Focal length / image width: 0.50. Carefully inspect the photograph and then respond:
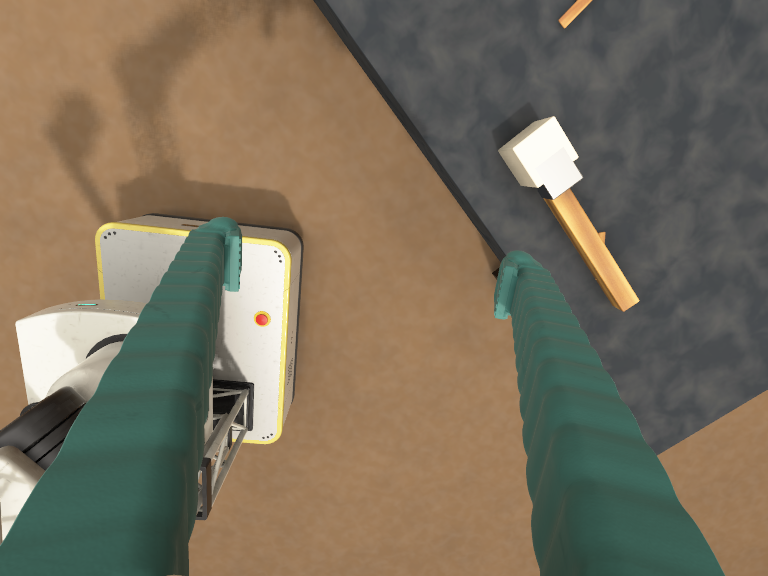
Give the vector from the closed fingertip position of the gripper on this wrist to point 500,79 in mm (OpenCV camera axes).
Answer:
(159, -251, 207)

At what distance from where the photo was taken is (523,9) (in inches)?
19.17

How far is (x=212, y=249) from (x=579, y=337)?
0.190 meters

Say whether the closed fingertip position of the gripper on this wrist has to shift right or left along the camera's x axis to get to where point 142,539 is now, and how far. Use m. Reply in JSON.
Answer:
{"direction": "left", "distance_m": 0.025}

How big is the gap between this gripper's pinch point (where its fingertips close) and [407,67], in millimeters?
331

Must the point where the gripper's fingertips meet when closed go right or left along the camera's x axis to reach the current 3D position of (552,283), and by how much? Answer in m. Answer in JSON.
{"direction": "right", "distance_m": 0.112}

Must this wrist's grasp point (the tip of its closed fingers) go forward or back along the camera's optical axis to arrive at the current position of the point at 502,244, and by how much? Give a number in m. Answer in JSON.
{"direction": "forward", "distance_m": 0.270}

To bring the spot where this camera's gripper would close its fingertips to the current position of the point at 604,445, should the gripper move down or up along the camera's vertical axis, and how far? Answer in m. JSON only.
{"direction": "down", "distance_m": 0.054}

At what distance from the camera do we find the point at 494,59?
50.2cm

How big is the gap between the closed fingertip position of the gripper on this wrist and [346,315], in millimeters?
1138

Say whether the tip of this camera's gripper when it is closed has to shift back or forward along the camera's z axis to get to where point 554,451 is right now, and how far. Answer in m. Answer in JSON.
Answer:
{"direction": "back", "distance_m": 0.209}

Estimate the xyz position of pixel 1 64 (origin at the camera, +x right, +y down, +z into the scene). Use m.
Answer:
(-1.126, -0.658, 1.162)

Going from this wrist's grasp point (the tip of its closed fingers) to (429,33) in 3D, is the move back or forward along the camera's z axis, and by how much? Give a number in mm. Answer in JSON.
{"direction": "forward", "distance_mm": 189}

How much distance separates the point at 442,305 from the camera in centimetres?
142.8

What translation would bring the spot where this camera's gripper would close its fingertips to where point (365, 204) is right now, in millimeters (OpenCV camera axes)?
(-53, -260, 1012)

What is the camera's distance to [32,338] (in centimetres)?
80.1

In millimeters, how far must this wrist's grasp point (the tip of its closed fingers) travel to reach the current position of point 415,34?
355

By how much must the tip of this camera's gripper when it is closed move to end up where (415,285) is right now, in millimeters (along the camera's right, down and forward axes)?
(121, 9, 1100)

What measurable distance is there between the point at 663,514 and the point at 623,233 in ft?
1.954

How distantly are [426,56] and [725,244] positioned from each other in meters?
0.513
